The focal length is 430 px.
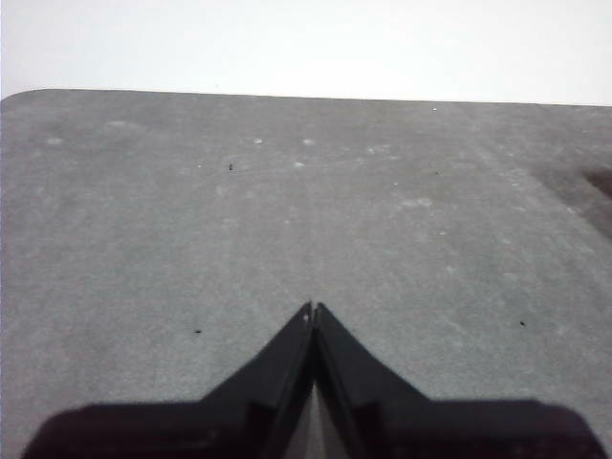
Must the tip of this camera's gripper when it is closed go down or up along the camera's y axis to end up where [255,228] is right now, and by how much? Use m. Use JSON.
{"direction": "up", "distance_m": 0.029}

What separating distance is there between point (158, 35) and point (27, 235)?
410 mm

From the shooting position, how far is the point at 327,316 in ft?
0.393

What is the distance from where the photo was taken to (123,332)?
27.1 centimetres

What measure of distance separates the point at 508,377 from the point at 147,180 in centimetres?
36.1

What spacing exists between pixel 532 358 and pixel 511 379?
2.6 centimetres

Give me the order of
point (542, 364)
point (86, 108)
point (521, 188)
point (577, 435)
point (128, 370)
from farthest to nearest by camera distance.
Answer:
point (86, 108) > point (521, 188) > point (542, 364) > point (128, 370) > point (577, 435)

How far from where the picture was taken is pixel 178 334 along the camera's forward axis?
0.894 ft

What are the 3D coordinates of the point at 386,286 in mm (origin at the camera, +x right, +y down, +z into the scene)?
(55, 42, 324)

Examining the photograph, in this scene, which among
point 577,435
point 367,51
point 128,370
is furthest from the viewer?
point 367,51

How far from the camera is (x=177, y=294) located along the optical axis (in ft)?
0.993

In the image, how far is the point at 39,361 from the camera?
0.815 feet

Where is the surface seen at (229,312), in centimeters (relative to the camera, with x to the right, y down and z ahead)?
(-5.6, 5.5, 29.2)

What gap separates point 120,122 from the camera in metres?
0.563

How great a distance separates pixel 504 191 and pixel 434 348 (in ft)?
0.841

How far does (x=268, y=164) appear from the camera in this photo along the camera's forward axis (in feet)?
1.595

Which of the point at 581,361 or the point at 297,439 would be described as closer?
the point at 297,439

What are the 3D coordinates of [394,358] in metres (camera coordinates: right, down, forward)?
(0.050, 0.079, 0.268)

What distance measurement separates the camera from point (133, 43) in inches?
25.26

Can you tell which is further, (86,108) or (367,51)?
(367,51)

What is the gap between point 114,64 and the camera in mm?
654

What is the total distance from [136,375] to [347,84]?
1.896ft

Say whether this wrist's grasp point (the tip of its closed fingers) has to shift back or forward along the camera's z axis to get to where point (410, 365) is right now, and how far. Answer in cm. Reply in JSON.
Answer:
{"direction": "forward", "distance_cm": 13.1}

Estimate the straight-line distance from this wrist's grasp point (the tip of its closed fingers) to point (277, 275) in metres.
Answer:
0.195

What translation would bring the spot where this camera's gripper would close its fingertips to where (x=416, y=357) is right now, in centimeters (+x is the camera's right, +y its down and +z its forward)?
(6.4, 5.2, 13.6)

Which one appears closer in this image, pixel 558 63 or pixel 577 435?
pixel 577 435

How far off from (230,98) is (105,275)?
437 mm
